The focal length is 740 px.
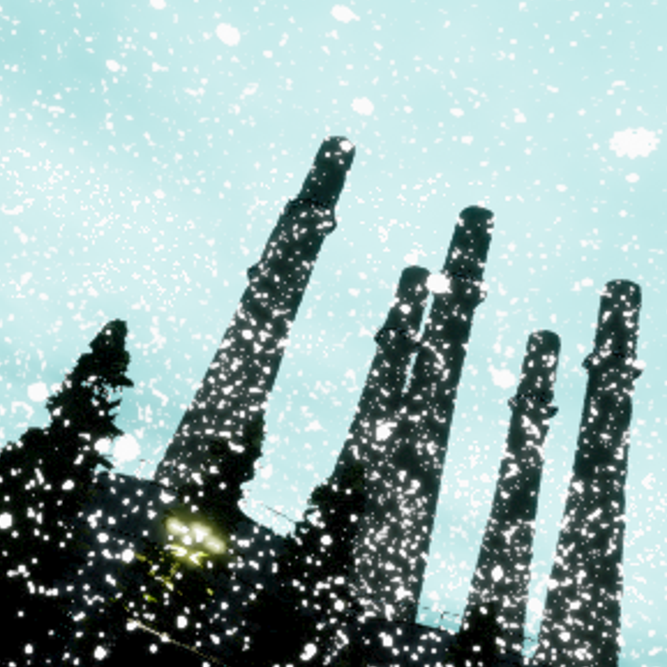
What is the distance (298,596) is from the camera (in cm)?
3425

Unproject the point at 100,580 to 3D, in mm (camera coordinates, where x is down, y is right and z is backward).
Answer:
(13010, -12311, -36852)

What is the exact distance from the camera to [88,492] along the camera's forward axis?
122 ft

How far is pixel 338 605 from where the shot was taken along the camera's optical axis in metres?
10.9

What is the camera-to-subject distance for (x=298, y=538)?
33744 millimetres

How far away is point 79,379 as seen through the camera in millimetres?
37685

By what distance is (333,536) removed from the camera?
36.0 meters

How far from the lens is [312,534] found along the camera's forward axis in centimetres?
3698

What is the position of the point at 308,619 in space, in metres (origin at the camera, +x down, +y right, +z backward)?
(13.75, -1.56, -35.41)

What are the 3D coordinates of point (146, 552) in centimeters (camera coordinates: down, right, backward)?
(1011, -869, -3252)

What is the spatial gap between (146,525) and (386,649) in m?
18.5

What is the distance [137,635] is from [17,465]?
15.7 m

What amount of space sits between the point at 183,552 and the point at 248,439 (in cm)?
598

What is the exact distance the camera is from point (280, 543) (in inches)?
1582

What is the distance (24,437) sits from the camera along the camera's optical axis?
114 ft
